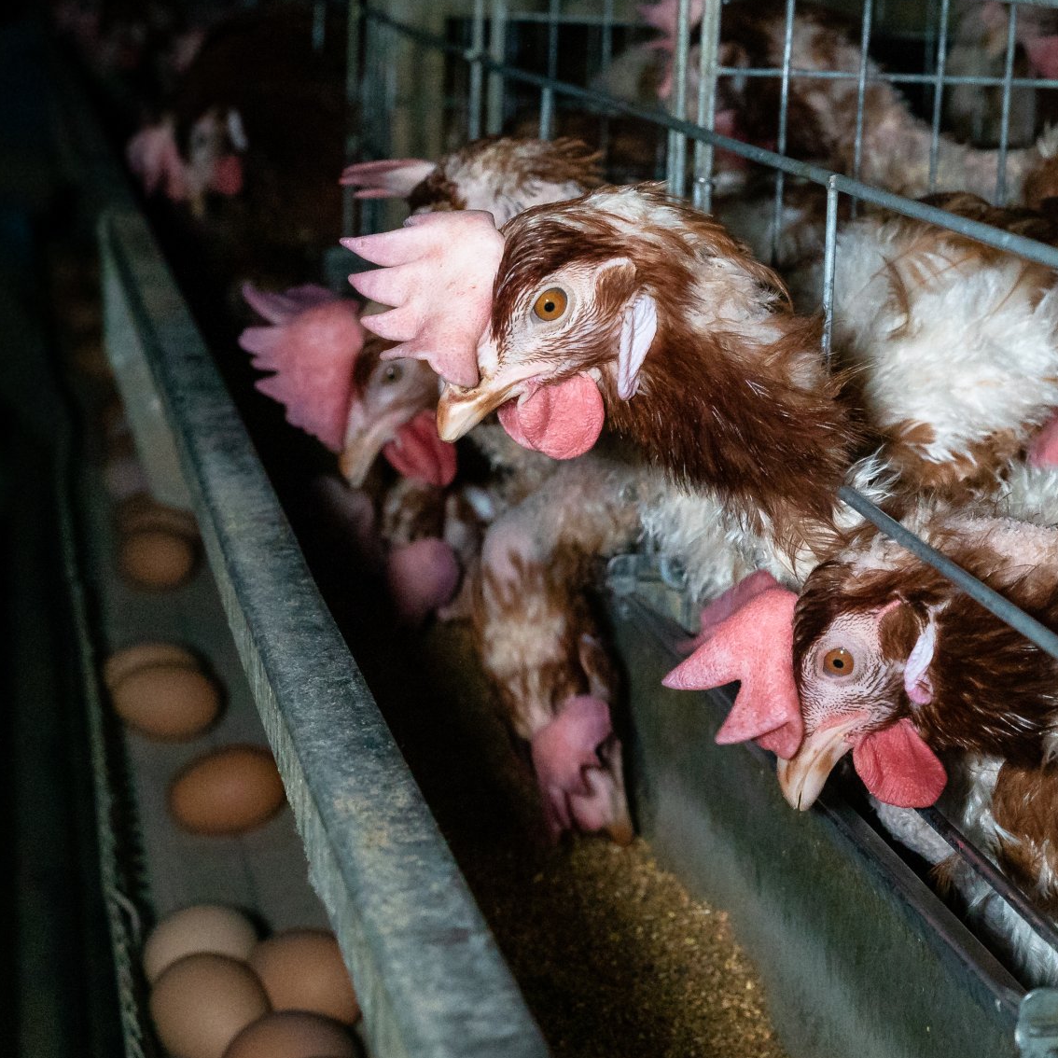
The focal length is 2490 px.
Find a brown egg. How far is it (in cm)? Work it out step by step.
Pixel: (204, 1008)
Edges: (169, 1052), (242, 962)
Size in the image = √((242 - 169)² + (1052 - 962)²) = 116 px
Actual size ≈ 5.2 cm
Depth = focal length · actual size / size in the image = 2490 · 5.2 / 116 = 111.6 cm
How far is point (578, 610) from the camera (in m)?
1.357
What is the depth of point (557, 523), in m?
1.379
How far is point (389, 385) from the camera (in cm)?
142.0
